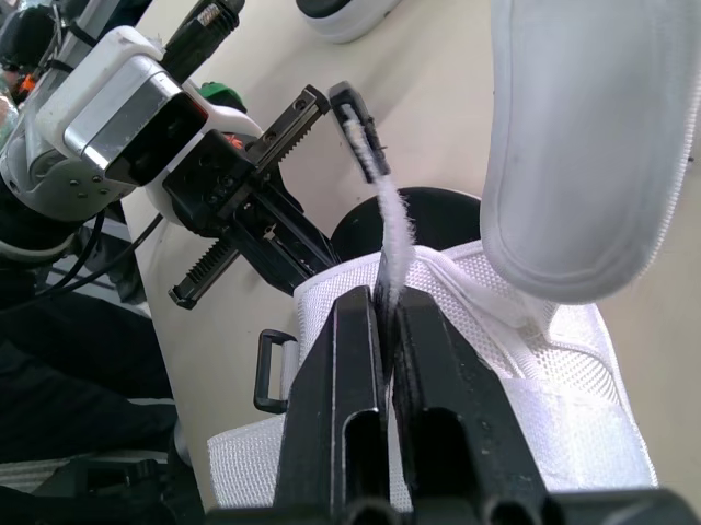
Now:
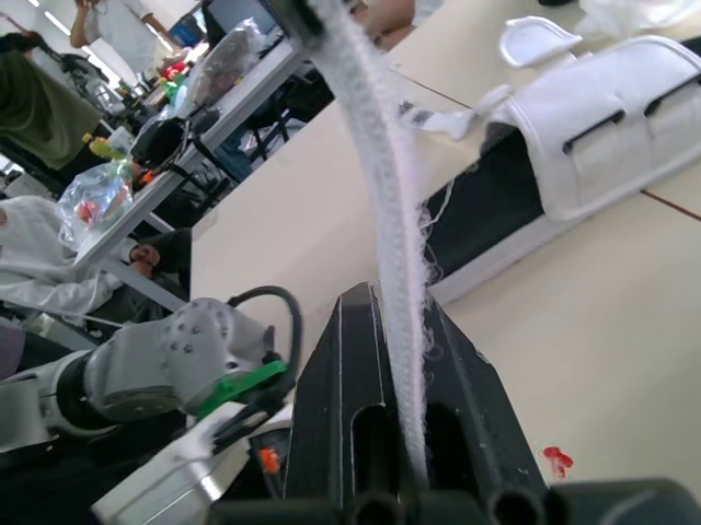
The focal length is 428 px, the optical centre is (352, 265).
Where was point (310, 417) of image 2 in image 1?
on the gripper
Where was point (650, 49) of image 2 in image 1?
out of view
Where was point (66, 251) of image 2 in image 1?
out of view
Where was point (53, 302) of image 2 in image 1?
out of view
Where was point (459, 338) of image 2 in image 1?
on the gripper
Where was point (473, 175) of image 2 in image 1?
out of view
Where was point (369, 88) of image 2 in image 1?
moved
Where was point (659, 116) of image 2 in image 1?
out of view
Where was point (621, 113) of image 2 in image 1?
out of view
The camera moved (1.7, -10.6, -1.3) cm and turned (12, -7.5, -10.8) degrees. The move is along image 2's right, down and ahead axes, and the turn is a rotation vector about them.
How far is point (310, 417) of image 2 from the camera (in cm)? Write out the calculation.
In image 1: it moves with the camera, so can't triangulate
Depth ~ 6.3 cm
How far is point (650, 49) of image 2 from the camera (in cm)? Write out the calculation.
In image 1: out of view, so can't triangulate
Depth ~ 23.1 cm
